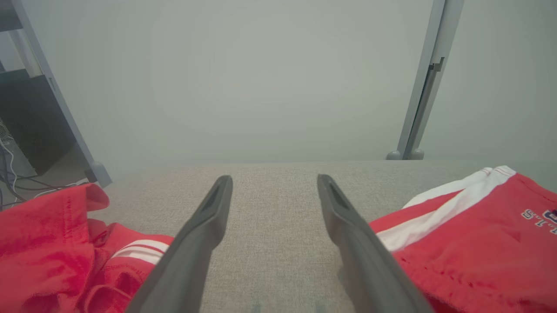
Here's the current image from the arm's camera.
Give the depth of the plain pale wall at pixel (261, 78) relative to the camera. Tell me briefly.
=> Roughly 564 mm from the viewpoint.
Range to the point at (89, 159)? Tell me briefly.
=> Estimated at 688 mm.
camera to the point at (378, 12) distance pls
Tell me briefly.
=> It's about 486 mm away.
Give me the depth of the point at (491, 12). Tell me briefly.
=> I'd estimate 473 mm.
Estimate how far from the lens the point at (196, 74) is. Tell me briefly.
=> 560 mm from the camera.
